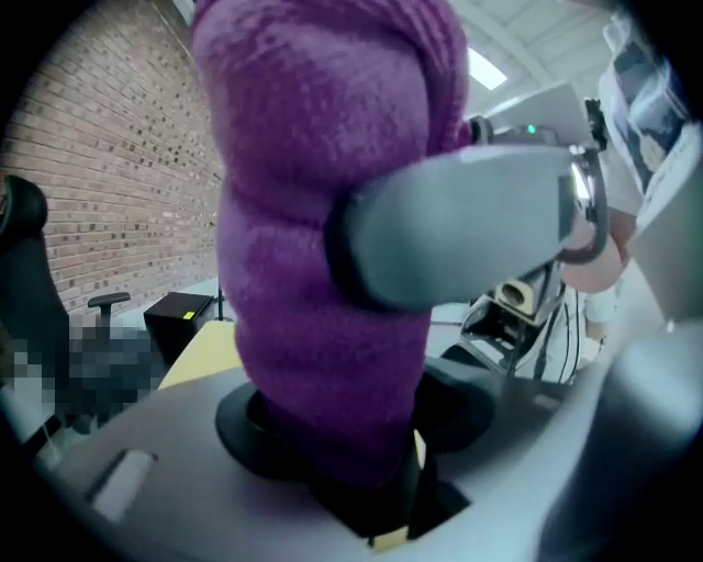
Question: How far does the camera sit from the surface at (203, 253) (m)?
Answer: 1.517 m

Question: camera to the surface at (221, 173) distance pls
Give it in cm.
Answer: 144.3 cm

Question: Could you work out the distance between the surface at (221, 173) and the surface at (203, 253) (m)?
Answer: 0.949 m

